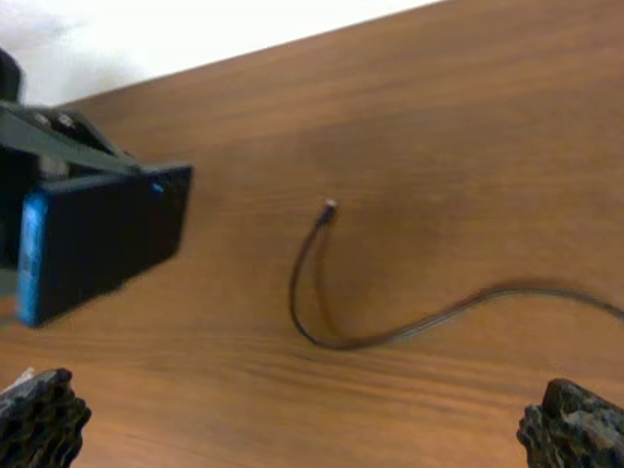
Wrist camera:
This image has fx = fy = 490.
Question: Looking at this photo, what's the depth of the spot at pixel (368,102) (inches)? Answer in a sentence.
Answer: The camera is separated from the spot at pixel (368,102) by 20 inches.

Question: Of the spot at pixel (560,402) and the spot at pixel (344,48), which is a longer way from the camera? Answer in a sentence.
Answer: Checking the spot at pixel (560,402) against the spot at pixel (344,48), the farther from the camera turns out to be the spot at pixel (344,48).

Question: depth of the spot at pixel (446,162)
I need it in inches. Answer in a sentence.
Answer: Judging by eye, the spot at pixel (446,162) is 17 inches from the camera.

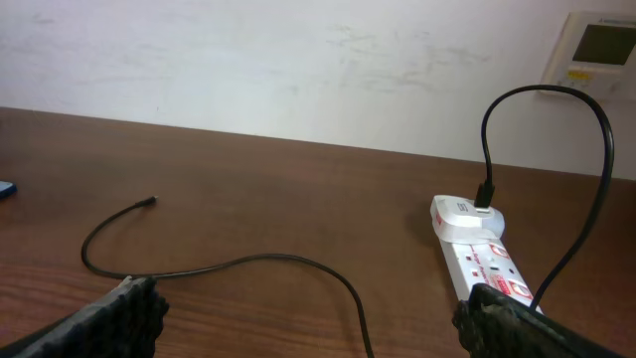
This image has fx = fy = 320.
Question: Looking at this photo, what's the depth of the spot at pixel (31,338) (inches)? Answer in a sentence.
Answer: The camera is separated from the spot at pixel (31,338) by 2 inches.

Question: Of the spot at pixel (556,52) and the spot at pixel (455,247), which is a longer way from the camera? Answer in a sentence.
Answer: Checking the spot at pixel (556,52) against the spot at pixel (455,247), the farther from the camera turns out to be the spot at pixel (556,52).

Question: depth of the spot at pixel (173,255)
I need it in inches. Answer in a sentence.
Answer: Judging by eye, the spot at pixel (173,255) is 13 inches from the camera.

